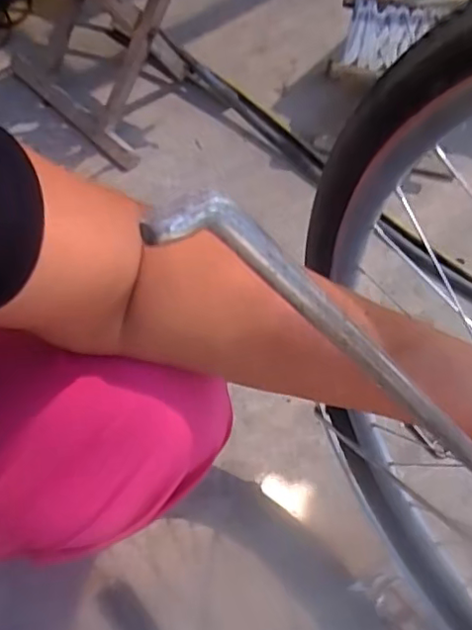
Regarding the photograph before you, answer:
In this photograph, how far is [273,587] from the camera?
2.201 feet

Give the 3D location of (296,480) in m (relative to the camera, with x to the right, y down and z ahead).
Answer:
(0.073, 0.210, 0.739)

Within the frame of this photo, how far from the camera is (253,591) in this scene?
26.26 inches

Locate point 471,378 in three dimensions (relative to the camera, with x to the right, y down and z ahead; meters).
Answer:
(0.103, 0.030, 0.269)

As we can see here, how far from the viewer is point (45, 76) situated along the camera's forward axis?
1.028 metres

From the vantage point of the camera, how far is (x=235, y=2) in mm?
1250

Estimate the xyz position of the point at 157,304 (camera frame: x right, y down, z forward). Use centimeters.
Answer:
(-4.3, -0.3, 32.3)

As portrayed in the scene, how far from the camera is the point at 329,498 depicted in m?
0.726

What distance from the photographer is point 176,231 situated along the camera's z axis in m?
0.131

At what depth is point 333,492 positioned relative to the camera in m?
0.731

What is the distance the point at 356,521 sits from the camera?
0.705m

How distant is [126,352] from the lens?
34.9cm
